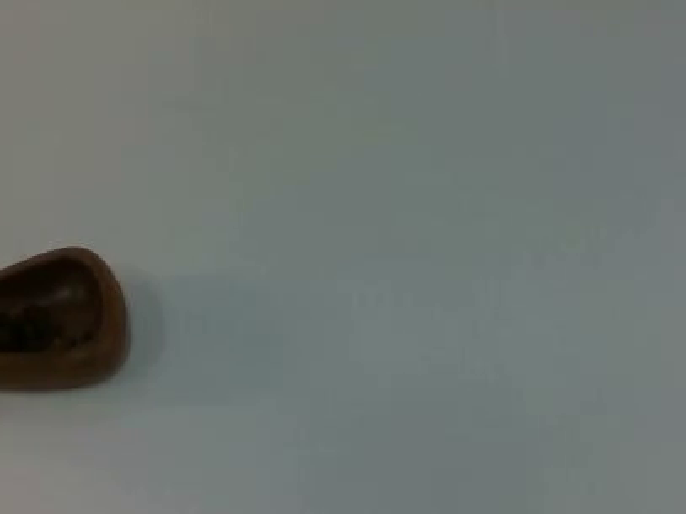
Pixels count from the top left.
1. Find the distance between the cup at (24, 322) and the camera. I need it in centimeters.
approx. 50 centimeters
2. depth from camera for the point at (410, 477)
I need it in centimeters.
approx. 44 centimeters
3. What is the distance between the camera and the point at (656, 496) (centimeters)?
approx. 43 centimeters
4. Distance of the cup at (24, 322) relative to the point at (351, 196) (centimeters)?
approx. 18 centimeters
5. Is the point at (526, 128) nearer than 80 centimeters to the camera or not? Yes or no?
yes
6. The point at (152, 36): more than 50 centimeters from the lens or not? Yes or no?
yes
